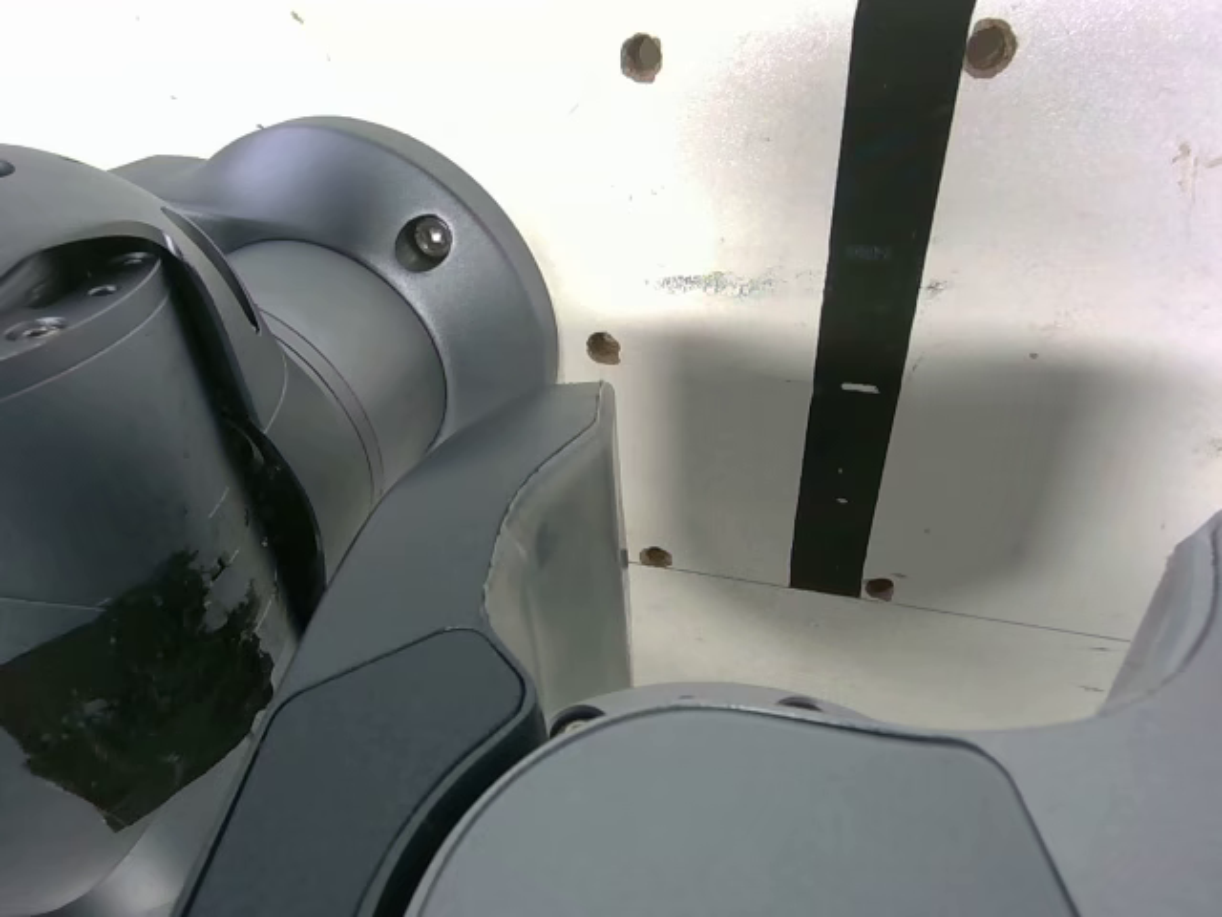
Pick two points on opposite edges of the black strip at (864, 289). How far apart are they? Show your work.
Physical span ≈ 2.0 cm
Endpoints: (825, 282), (916, 300)
Span in pixels = √((916 − 825)² + (300 − 282)²) = 93 px
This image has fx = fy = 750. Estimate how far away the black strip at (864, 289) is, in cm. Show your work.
Depth = focal length × physical span / span in pixels = 750 × 2.0 / 93 = 16.1 cm
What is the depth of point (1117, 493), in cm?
17.5
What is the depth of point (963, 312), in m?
0.161
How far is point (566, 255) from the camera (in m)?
0.177
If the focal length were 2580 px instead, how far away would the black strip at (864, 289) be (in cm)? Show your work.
Depth = focal length × physical span / span in pixels = 2580 × 2.0 / 93 = 55.5 cm
